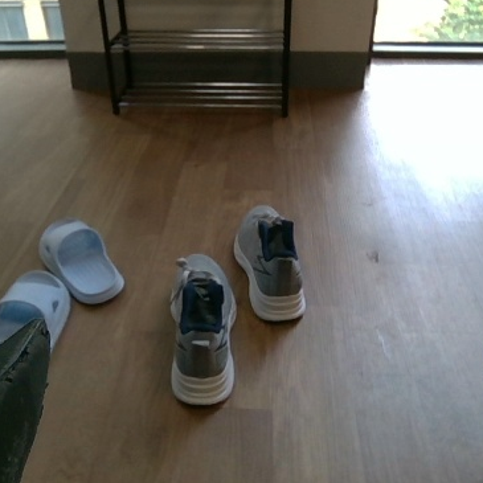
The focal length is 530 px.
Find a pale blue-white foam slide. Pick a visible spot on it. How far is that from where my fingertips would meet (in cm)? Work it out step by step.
Where the fingertips would meet: at (266, 337), depth ~ 10.0 cm
Pale blue-white foam slide: at (73, 252), depth ~ 91.6 cm
Forward = object depth - fingertip depth = 91.6 - 10.0 = 81.6 cm
Right of the fingertips ~ -27.2 cm
Down from the fingertips ~ 3.5 cm
Distance = sqrt(forward**2 + right**2 + down**2) = sqrt(81.6**2 + (-27.2)**2 + 3.5**2) = 86.1 cm
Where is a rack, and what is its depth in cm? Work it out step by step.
Position in the image: (265, 87)
Opposite edges: (98, 5), (290, 5)
Span in the image = 290 - 98 = 192 px
Physical span ~ 57.0 cm
Depth = focal length * physical span / span in the image = 530 * 57.0 / 192 = 157.3 cm
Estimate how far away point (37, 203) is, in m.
1.13
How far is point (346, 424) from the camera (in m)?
0.67
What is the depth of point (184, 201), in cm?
112.5
